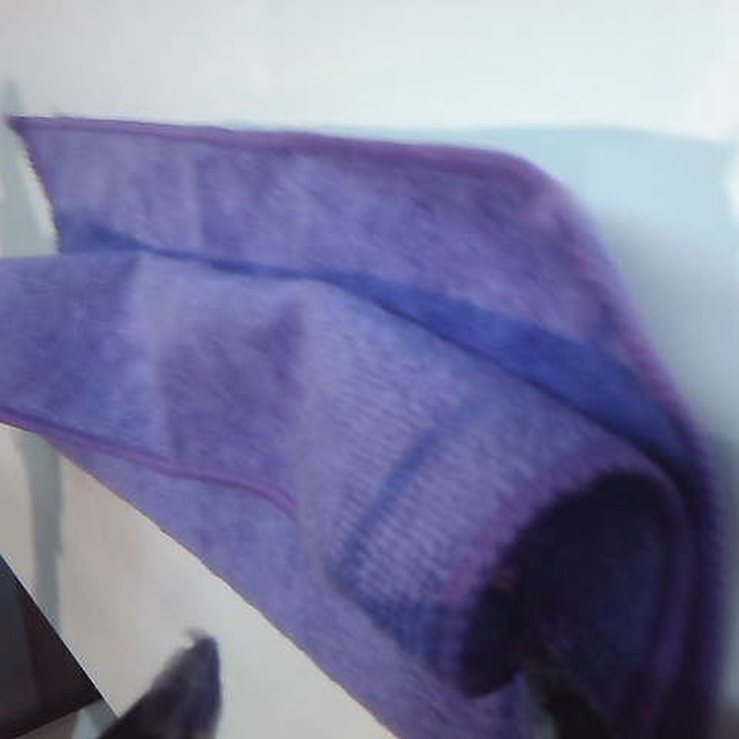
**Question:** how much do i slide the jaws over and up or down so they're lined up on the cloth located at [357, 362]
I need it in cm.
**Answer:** left by 0.8 centimetres, then up by 1.3 centimetres

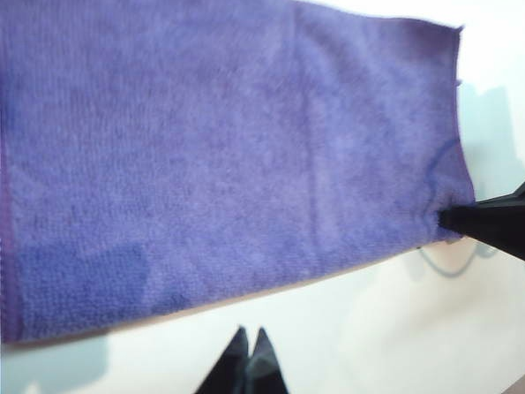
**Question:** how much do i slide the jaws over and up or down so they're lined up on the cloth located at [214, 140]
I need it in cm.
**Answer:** left by 2.9 centimetres, then up by 0.2 centimetres

